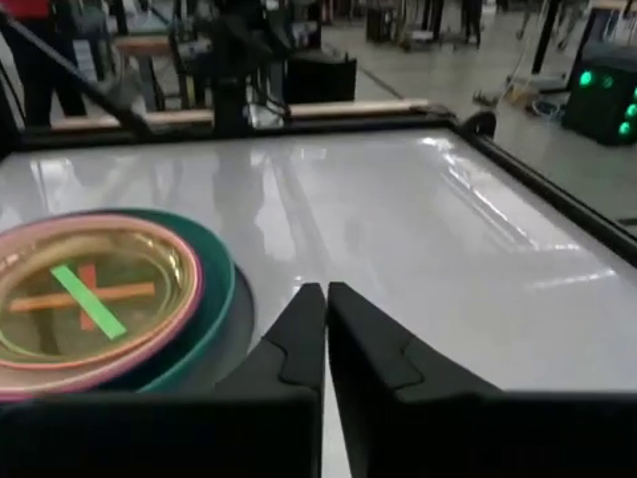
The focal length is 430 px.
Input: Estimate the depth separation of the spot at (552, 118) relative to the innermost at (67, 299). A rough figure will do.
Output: 3.5 meters more distance.
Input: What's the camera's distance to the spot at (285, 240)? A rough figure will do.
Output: Close to 0.4 meters.
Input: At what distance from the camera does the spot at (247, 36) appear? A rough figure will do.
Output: It's 0.5 meters away.
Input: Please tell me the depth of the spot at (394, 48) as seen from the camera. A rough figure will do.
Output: Approximately 5.3 meters.
